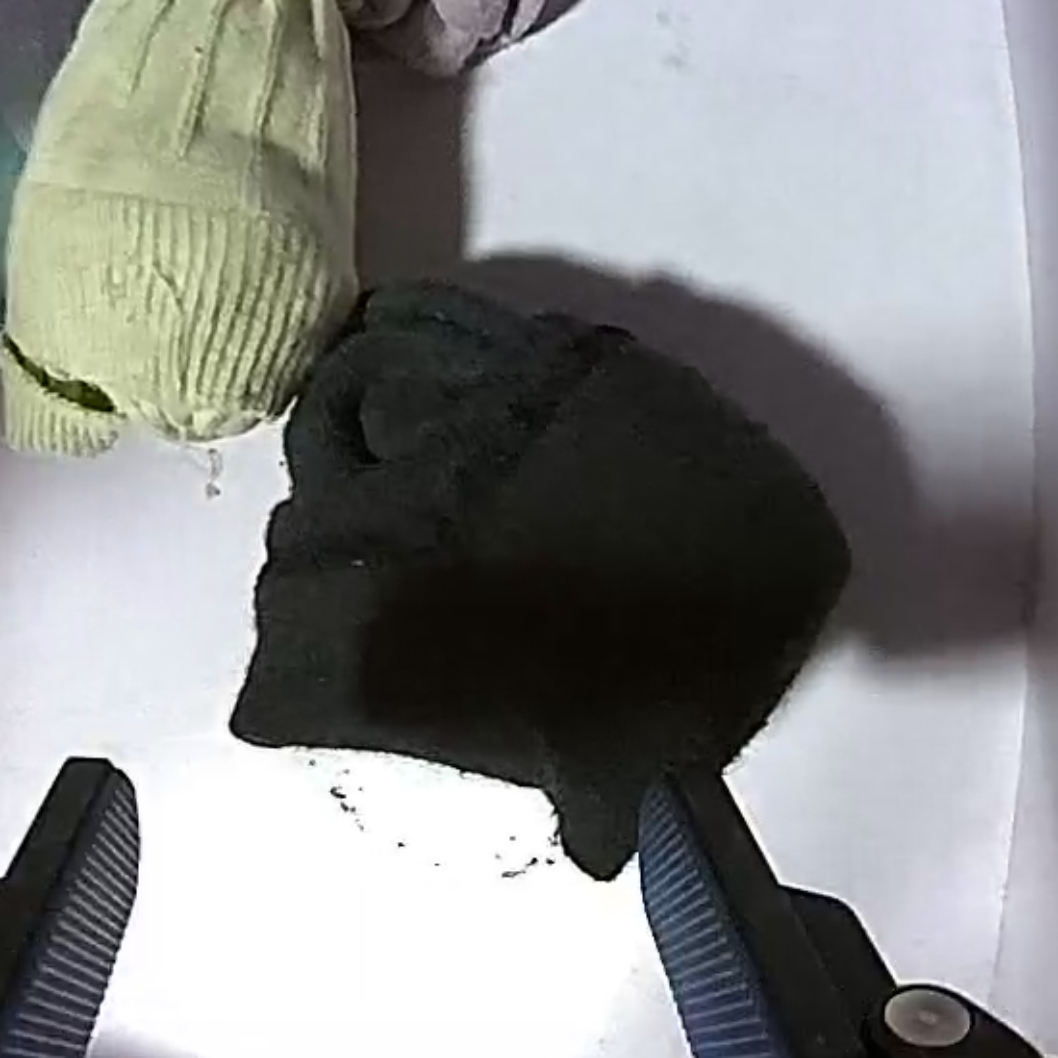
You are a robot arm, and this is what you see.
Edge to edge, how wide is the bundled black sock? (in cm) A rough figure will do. 7 centimeters.
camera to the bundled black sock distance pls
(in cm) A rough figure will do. 15 centimeters.
